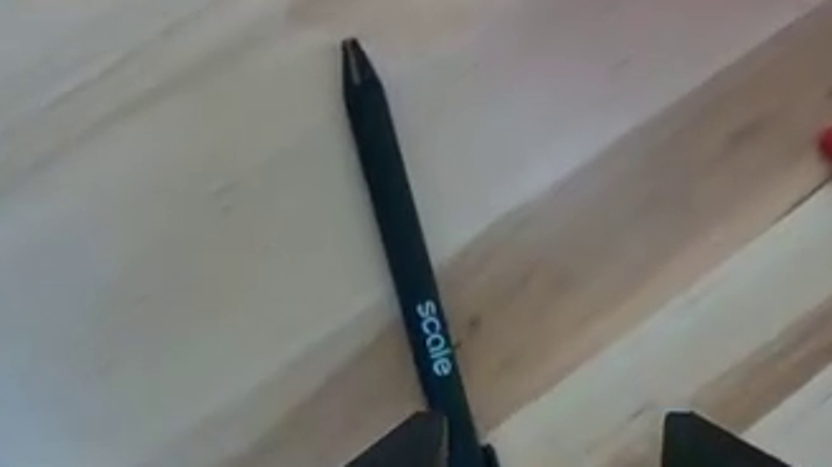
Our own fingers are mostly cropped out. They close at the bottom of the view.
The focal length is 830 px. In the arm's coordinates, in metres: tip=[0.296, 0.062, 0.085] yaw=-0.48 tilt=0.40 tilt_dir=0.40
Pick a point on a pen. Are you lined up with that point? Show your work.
Pen: at (427, 331)
Going straight down, the gripper lands at: (436, 375)
Gap right in the picture ≈ -0.002 m
Gap up in the picture ≈ 0.010 m
Picture right, in the arm's axes = (cos(yaw), sin(yaw)) = (cos(-0.48), sin(-0.48)) = (0.887, -0.462)
Picture up, in the arm's axes = (-sin(yaw), cos(yaw)) = (0.462, 0.887)
Move = gap right × picture right + gap up × picture up = -0.002 × (0.887, -0.462) + 0.010 × (0.462, 0.887) = (0.003, 0.010) m
Goal = tip + move = (0.296, 0.062) + (0.003, 0.010) = (0.299, 0.072) m
Distance to move = √(0.003² + 0.010²) = 0.010 m
Lined up (within 0.02 m)? 0.010 < 0.02, so yes
